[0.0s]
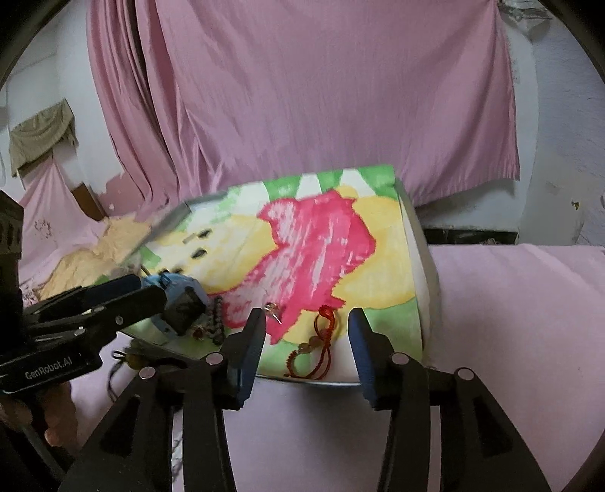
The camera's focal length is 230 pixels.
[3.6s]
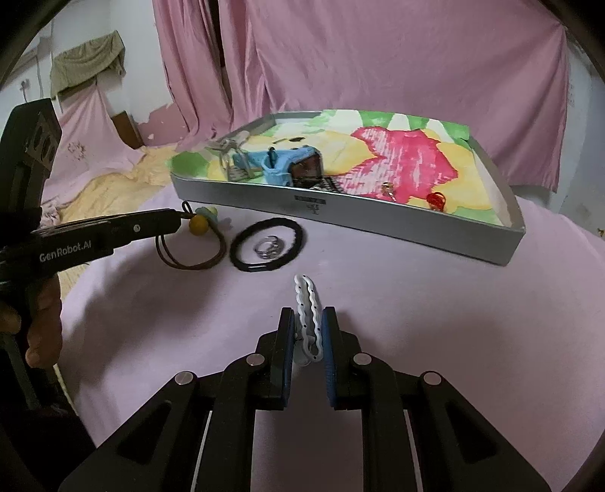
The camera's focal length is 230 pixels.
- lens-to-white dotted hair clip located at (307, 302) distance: 13.1 cm
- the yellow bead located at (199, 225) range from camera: 17.3 cm
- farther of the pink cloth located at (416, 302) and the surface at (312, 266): the surface at (312, 266)
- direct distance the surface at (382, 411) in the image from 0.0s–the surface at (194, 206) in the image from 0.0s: 38.3 cm
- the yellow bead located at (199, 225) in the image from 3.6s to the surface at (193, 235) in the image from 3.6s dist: 2.5 cm
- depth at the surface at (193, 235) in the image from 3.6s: 19.2 cm
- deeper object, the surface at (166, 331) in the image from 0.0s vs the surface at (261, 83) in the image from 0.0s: the surface at (261, 83) in the image from 0.0s
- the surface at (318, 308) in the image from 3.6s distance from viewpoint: 12.9 cm
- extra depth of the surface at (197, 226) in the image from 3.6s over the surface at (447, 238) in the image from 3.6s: 3.7 cm
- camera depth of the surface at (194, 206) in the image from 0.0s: 35.8 cm
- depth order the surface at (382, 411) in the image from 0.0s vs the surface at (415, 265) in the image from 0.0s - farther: the surface at (415, 265) in the image from 0.0s
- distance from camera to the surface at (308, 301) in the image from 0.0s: 18.2 cm
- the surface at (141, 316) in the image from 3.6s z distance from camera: 13.8 cm
